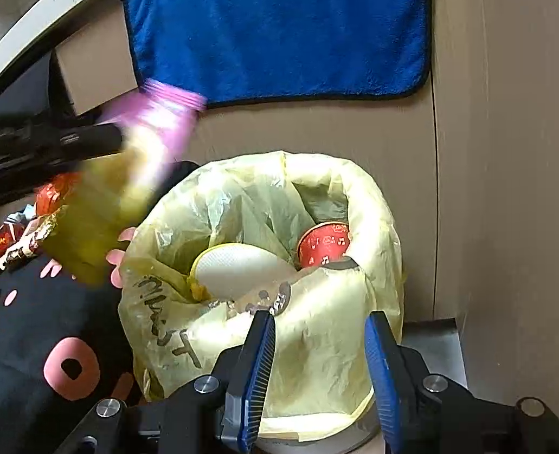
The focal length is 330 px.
Looking at this photo, would you say point x=226, y=322 is nearer to the camera than point x=418, y=1?
Yes.
Guess how far point x=85, y=173 is from the lens. A rough figure will do.
19 centimetres.
need distance point x=442, y=105 to point x=517, y=368
A rough figure will do.
31 centimetres.
How much distance lies between point x=85, y=173 and point x=275, y=162, point to point? A rough figure will do.
20 centimetres.
